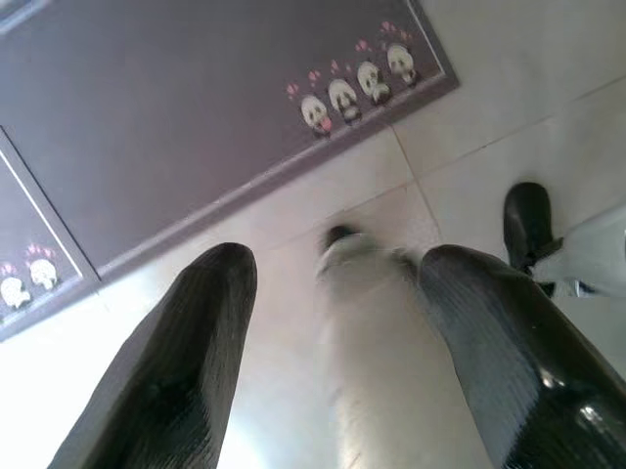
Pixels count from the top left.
The dark panda mat at (196, 127) sits 0.642 m from the camera.
Point (164, 193) appears at a camera distance of 0.665 m.
The distance between the lens and point (530, 263) is 0.571 m.
Point (206, 343) lies at roughly 0.062 m from the camera.
The distance separating the dark panda mat at (196, 127) and point (83, 175) is roughly 0.215 m.
